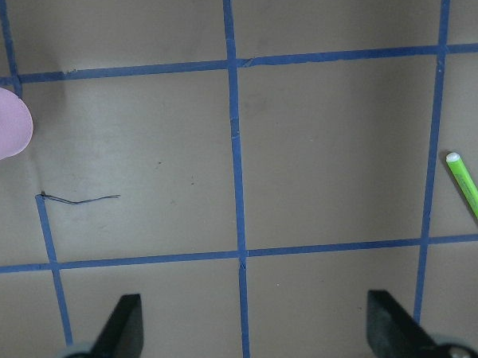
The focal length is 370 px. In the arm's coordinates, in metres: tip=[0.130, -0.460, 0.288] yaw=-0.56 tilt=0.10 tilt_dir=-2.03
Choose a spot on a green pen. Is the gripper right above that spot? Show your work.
Green pen: pixel (463, 182)
Spot straight below the gripper: (232, 163)
Gap right in the image: about 0.281 m
Gap up in the image: about -0.029 m
Image right, in the arm's axes = (cos(yaw), sin(yaw)) = (cos(-0.56), sin(-0.56)) = (0.847, -0.531)
Image up, in the arm's axes = (-sin(yaw), cos(yaw)) = (0.531, 0.847)
Move = gap right * image right + gap up * image up = 0.281 * (0.847, -0.531) + (-0.029) * (0.531, 0.847) = (0.223, -0.174) m
New position = tip + move = (0.130, -0.460) + (0.223, -0.174) = (0.353, -0.634) m
Distance to move = sqrt(0.223^2 + (-0.174)^2) = 0.283 m
Lined up (within 0.02 m)? 0.283 >= 0.02, so no
